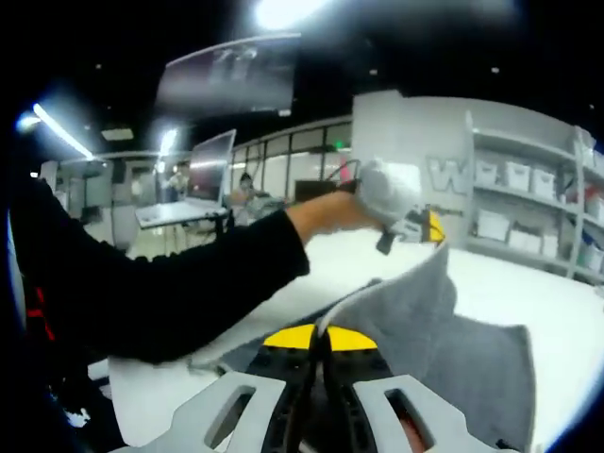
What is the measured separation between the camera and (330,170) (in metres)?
3.916

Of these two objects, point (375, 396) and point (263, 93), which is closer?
point (375, 396)

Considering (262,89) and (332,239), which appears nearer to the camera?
(262,89)

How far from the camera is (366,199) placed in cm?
23.1

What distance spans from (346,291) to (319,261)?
0.185 metres

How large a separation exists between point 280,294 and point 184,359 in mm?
221

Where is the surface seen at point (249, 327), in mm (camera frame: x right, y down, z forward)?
(-95, 134, 259)

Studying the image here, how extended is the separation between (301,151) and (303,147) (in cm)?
10.0

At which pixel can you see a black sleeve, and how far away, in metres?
(160, 293), 0.162 metres

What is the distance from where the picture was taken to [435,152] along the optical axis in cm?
215.4

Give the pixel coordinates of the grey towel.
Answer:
[415, 316]

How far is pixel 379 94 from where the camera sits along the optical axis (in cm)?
233.4

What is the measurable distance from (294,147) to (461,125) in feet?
11.949

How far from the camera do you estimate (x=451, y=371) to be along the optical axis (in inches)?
6.41

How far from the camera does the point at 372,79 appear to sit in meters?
2.125

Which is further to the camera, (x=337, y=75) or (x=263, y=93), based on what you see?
(x=337, y=75)

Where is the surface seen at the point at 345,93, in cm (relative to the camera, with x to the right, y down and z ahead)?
(51.3, -234.4, 268.0)

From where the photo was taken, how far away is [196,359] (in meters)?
0.176

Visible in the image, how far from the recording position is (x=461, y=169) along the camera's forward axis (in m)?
1.967
